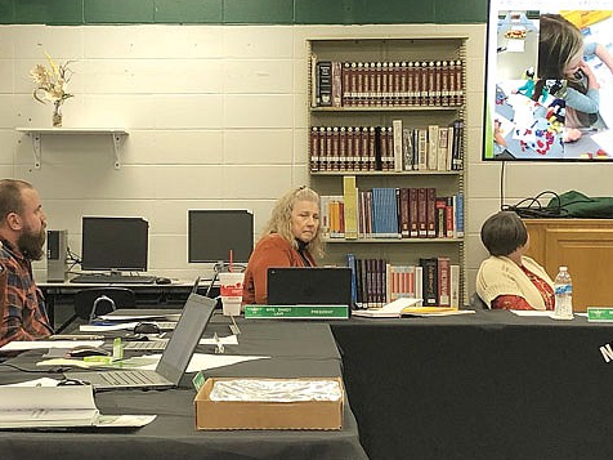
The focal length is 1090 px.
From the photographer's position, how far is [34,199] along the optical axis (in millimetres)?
4093

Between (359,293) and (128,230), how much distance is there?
1.48 metres

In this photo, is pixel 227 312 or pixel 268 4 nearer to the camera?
pixel 227 312

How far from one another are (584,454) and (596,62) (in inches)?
123

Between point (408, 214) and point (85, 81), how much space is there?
2211mm

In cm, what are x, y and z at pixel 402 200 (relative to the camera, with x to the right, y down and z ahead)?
(58, -18, 665)

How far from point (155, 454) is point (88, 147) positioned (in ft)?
16.7

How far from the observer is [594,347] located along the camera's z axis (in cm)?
404

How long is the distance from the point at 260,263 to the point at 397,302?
2.50 ft

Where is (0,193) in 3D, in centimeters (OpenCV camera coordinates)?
(-115, -14, 405)

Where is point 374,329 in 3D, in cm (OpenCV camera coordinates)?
(25, 37, 410)

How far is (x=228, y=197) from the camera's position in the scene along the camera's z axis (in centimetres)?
694

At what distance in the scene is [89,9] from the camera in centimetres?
690

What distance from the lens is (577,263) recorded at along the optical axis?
6201mm

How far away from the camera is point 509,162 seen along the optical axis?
22.6 ft

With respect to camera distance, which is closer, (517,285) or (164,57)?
(517,285)

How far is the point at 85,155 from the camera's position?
22.7ft

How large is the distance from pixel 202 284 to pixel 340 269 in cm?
214

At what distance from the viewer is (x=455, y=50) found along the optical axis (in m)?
6.83

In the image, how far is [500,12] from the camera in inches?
254
